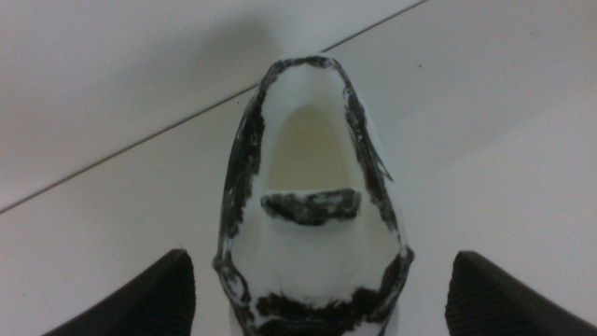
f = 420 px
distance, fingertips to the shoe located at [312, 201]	31 millimeters.
